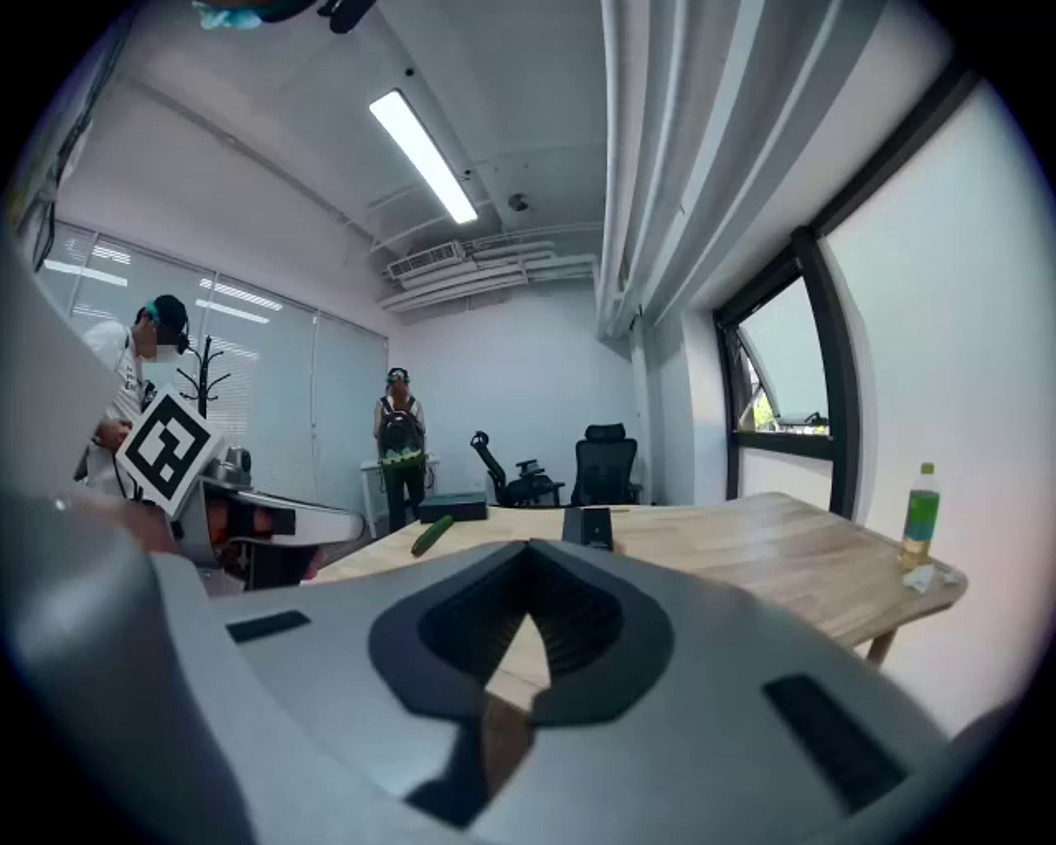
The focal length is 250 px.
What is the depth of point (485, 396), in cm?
288.9
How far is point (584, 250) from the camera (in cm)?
240.7
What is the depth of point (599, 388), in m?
2.623
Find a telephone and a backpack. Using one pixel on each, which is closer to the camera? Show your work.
Telephone: pixel (589, 525), depth ≈ 55.3 cm
Backpack: pixel (400, 438), depth ≈ 169.4 cm
Compare the depths: 55.3 < 169.4
Closer to the camera: telephone
